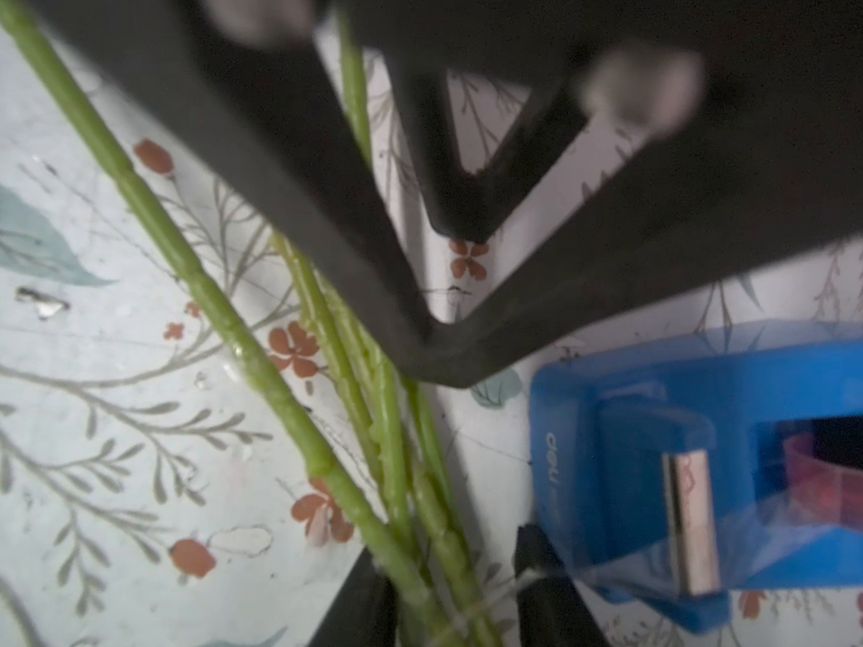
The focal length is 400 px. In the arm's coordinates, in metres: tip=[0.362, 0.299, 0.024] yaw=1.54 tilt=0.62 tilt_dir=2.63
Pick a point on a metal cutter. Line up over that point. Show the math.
Metal cutter: pixel (690, 517)
Going straight down, the gripper lands at: (454, 541)
Gap right in the image ≈ 0.034 m
Gap up in the image ≈ 0.016 m
Image right, in the arm's axes = (cos(yaw), sin(yaw)) = (cos(1.54), sin(1.54)) = (0.031, 1.000)
Image up, in the arm's axes = (-sin(yaw), cos(yaw)) = (-1.000, 0.031)
Move = gap right * image right + gap up * image up = 0.034 * (0.031, 1.000) + 0.016 * (-1.000, 0.031) = (-0.015, 0.034) m
New position = tip + move = (0.362, 0.299) + (-0.015, 0.034) = (0.347, 0.333) m
Length of the move = sqrt((-0.015)^2 + 0.034^2) = 0.037 m
Lined up already (within 0.02 m)? 0.037 >= 0.02, so no
